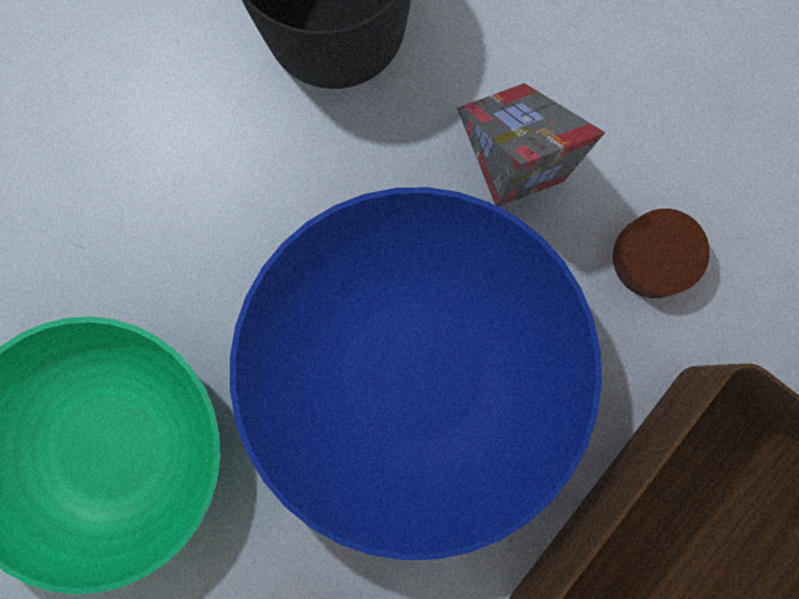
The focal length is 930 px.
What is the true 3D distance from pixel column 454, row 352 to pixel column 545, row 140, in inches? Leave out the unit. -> 5.3
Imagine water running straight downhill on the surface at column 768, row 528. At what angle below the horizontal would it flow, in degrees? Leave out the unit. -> 0
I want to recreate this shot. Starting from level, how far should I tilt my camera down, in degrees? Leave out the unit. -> 85
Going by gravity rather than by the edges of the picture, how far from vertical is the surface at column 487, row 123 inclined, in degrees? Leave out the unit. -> 30
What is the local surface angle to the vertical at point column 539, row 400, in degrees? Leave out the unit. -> 44
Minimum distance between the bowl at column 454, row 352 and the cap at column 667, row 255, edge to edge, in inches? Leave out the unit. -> 1.7
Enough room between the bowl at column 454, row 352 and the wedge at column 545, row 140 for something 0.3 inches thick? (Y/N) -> Y
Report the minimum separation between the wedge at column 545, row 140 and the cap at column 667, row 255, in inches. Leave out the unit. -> 1.7
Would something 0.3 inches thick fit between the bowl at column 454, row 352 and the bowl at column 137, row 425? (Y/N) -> Y
